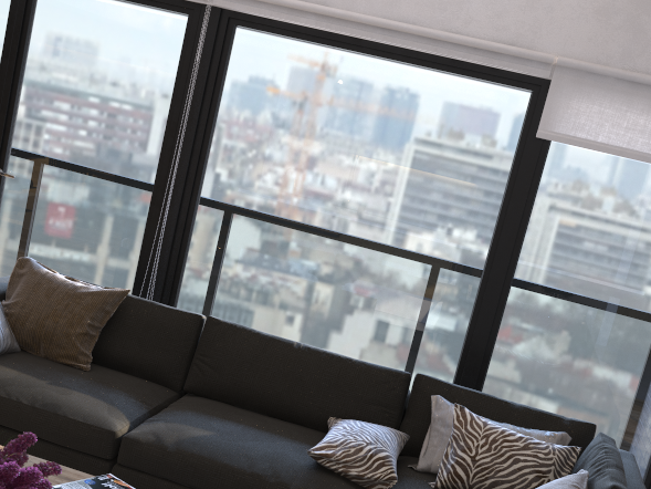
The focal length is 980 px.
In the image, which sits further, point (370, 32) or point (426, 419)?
point (370, 32)

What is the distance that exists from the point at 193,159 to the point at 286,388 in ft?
4.27

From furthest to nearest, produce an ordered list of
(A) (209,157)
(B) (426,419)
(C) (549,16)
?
(A) (209,157), (C) (549,16), (B) (426,419)

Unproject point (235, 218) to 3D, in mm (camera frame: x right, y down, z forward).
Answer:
(-444, -128, 4853)

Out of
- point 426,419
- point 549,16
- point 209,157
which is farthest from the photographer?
point 209,157

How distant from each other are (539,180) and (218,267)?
5.28 ft

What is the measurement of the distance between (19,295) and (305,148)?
1507 millimetres

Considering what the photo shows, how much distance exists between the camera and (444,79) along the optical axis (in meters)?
4.60

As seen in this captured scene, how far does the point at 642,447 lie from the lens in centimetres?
455

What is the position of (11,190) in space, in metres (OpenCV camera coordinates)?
(-1.64, -0.28, 5.09)

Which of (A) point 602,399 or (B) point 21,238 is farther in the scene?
(B) point 21,238

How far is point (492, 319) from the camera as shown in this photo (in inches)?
181

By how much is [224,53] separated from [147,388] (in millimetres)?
1671

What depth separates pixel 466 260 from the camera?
15.2ft

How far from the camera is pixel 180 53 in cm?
484

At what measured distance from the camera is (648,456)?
14.9 ft

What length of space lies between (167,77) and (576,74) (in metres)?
1.94

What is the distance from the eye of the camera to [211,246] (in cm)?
489

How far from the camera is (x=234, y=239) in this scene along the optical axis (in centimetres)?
486

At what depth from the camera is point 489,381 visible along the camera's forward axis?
4.67 m

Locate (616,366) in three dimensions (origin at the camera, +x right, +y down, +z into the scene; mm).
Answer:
(1339, 565, 4546)

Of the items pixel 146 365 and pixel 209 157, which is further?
pixel 209 157

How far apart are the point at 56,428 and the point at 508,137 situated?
93.8 inches
